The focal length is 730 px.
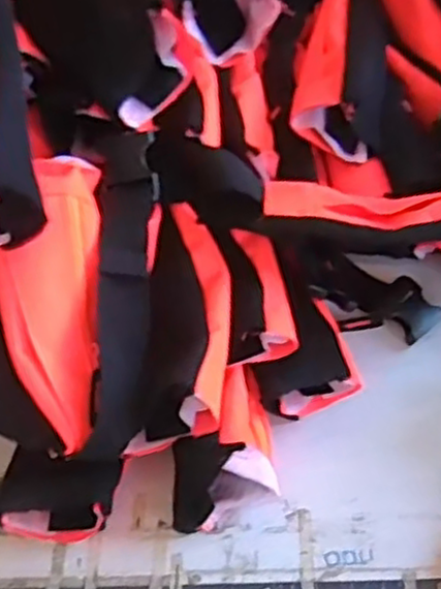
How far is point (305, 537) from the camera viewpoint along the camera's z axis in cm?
55.0

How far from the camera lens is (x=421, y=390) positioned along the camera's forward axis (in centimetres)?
62.2

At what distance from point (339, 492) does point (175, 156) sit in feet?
1.01

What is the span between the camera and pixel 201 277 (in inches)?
23.41

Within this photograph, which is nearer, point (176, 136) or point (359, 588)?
point (359, 588)

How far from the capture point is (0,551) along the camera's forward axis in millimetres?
572

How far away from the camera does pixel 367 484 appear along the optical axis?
57.2 centimetres

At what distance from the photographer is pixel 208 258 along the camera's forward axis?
60.1cm

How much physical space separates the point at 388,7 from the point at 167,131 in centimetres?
29.7

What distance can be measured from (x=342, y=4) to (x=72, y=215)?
345 millimetres

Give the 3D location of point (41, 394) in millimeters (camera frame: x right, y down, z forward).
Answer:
(-127, 74, 527)

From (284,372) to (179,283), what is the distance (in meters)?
0.11

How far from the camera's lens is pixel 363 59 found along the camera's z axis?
0.70 metres

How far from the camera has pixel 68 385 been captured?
53.5 cm

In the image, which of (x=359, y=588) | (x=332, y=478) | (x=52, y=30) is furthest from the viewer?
(x=52, y=30)

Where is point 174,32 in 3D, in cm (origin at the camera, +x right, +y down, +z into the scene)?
(-3.2, -18.9, 60.4)

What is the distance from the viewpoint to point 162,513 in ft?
1.89

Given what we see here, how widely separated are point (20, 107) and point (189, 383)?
0.704 ft

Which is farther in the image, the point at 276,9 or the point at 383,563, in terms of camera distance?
the point at 276,9

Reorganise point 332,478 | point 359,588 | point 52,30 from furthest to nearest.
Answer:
point 52,30, point 332,478, point 359,588

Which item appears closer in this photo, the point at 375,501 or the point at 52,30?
the point at 375,501

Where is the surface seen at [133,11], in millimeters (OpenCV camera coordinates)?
(-63, -207, 617)

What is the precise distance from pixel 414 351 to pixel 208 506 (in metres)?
0.24
